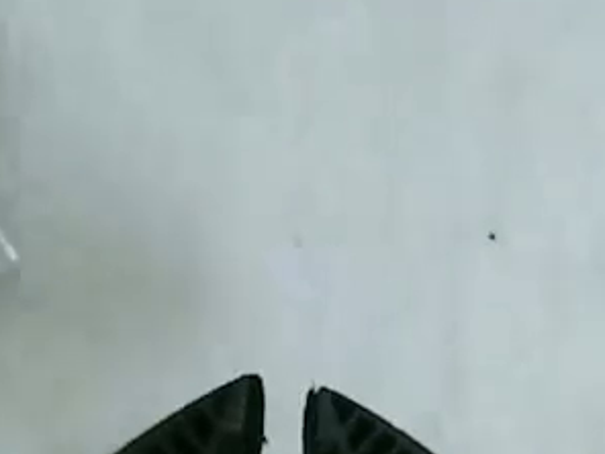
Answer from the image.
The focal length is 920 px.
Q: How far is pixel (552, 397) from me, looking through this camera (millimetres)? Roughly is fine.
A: 169 mm.
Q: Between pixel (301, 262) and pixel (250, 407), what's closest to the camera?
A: Pixel (250, 407).
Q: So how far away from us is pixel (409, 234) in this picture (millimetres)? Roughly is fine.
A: 164 mm.
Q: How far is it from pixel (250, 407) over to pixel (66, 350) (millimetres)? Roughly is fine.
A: 49 mm.
